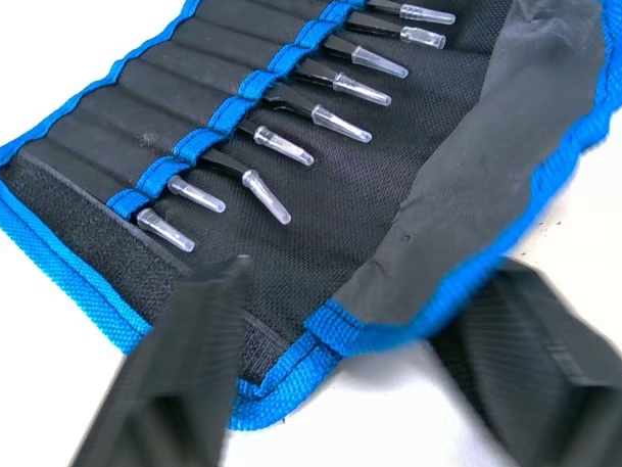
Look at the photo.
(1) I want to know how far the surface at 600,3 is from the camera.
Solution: 3.9 inches.
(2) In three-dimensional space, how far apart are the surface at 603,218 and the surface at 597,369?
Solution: 2.9 inches.
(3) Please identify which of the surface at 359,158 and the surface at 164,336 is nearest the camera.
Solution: The surface at 164,336.
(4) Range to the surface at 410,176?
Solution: 4.6 inches.
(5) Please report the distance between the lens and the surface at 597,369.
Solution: 2.3 inches.
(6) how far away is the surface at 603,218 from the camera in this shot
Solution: 4.5 inches.
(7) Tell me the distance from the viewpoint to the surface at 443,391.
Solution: 3.9 inches.
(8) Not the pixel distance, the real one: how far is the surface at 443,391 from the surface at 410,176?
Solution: 2.3 inches.
